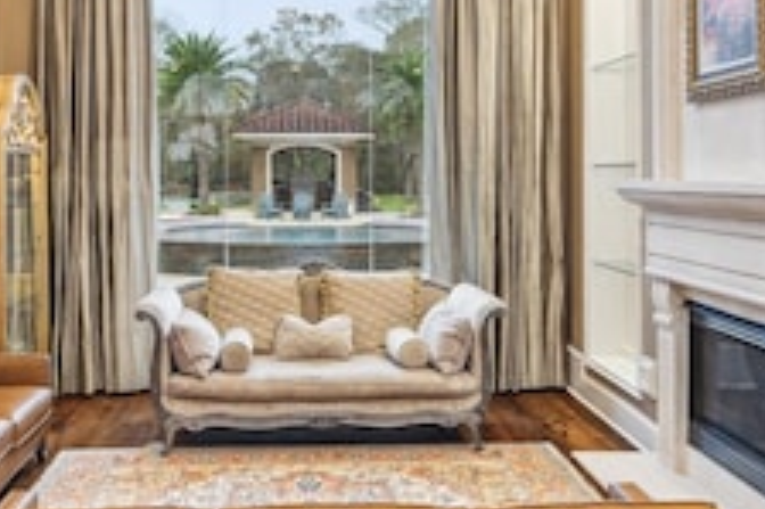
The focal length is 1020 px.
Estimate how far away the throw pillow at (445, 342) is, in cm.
493.8
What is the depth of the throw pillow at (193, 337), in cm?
489.3
